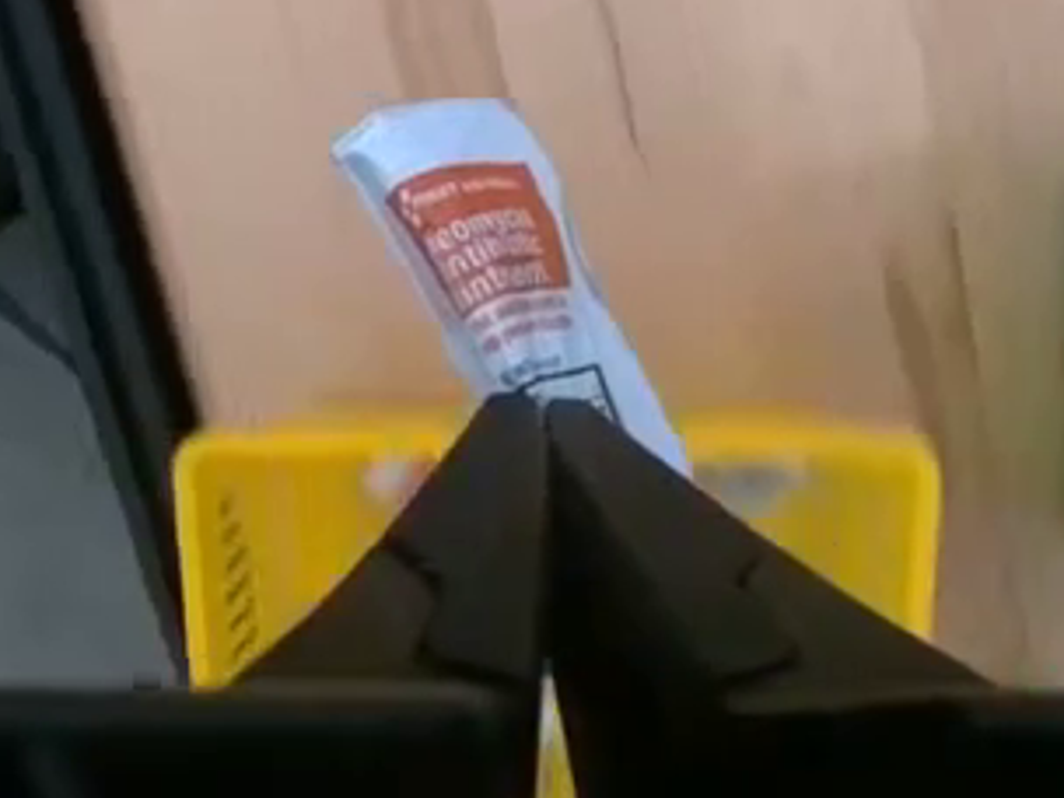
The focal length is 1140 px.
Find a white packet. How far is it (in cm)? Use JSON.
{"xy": [523, 337], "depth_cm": 12.1}
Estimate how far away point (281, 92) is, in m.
0.277
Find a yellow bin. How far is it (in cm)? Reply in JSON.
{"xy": [288, 491], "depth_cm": 28.5}
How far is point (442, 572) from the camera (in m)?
0.072
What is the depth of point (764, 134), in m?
0.266
